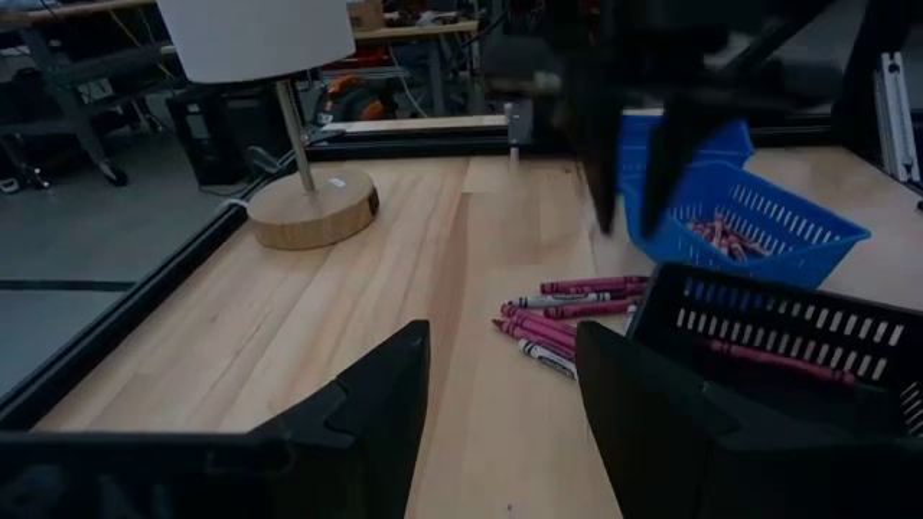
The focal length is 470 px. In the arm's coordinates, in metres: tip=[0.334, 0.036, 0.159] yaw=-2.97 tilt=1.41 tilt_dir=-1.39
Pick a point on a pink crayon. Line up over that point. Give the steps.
Pink crayon: at (563, 351)
Where the gripper would land: below the picture
Error right in the picture: about 0.046 m
Error up in the picture: about 0.168 m
Picture right, in the arm's axes = (cos(yaw), sin(yaw)) = (cos(-2.97), sin(-2.97)) = (-0.985, -0.171)
Picture up, in the arm's axes = (-sin(yaw), cos(yaw)) = (0.171, -0.985)
Move = error right * picture right + error up * picture up = 0.046 * (-0.985, -0.171) + 0.168 * (0.171, -0.985) = (-0.017, -0.173) m
Goal = tip + move = (0.334, 0.036) + (-0.017, -0.173) = (0.317, -0.137) m
Distance to move = sqrt((-0.017)^2 + (-0.173)^2) = 0.174 m
Already lined up (within 0.02 m)? 0.174 >= 0.02, so no
